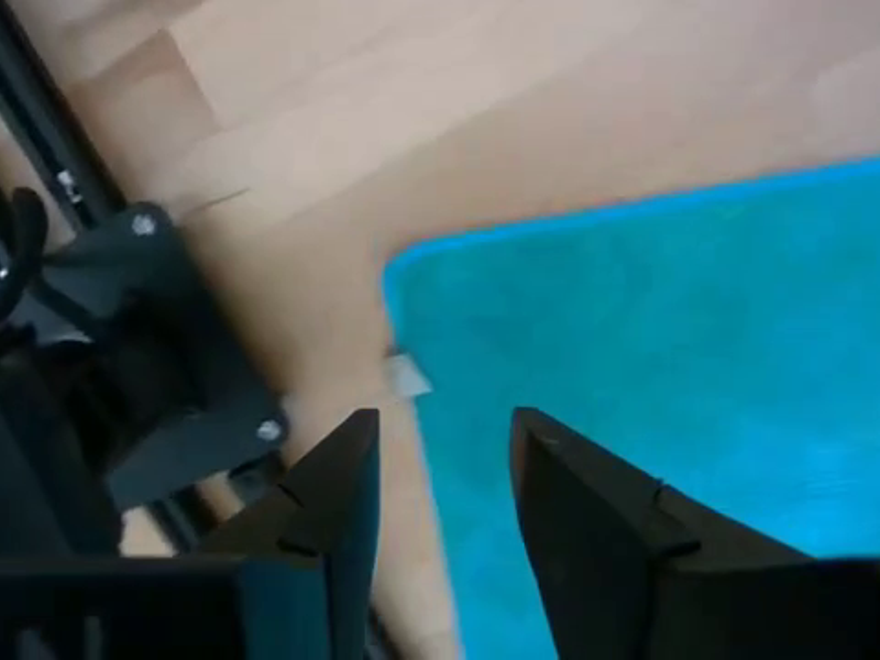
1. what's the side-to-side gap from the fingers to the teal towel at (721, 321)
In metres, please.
0.132 m to the right
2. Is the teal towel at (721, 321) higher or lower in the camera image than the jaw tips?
higher
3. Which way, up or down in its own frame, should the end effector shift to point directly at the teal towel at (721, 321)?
down
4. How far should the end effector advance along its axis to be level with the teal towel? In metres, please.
approx. 0.141 m
